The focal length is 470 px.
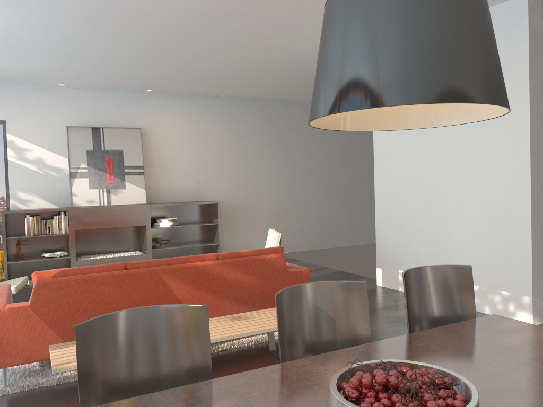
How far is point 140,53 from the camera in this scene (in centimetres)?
599

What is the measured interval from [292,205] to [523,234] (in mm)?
5691

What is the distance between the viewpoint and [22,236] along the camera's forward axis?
7081mm

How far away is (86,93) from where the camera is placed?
26.2ft

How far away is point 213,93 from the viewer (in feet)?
28.5

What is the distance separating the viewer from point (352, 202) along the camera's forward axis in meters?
10.6

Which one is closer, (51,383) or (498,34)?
(51,383)

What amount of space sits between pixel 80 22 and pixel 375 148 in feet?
12.7

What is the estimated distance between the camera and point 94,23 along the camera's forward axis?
4839 millimetres

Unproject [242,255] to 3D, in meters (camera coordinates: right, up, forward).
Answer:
(-0.25, -0.49, 4.12)

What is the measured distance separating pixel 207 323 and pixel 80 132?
270 inches

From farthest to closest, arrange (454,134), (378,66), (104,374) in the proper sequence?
1. (454,134)
2. (104,374)
3. (378,66)

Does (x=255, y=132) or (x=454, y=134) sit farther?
(x=255, y=132)

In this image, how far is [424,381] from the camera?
1.41m

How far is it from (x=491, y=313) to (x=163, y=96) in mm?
6422

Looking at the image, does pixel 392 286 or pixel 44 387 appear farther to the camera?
pixel 392 286

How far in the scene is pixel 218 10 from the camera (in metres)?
4.61

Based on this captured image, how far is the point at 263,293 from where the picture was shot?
4.20 m

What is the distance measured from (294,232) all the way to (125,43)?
5.50 meters

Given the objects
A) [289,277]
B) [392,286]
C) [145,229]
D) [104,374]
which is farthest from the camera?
[145,229]

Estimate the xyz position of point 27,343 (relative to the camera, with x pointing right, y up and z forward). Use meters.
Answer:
(-1.74, -1.03, 3.36)

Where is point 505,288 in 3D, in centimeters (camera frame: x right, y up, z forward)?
(235, -90, 473)

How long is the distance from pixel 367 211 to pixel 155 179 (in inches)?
193
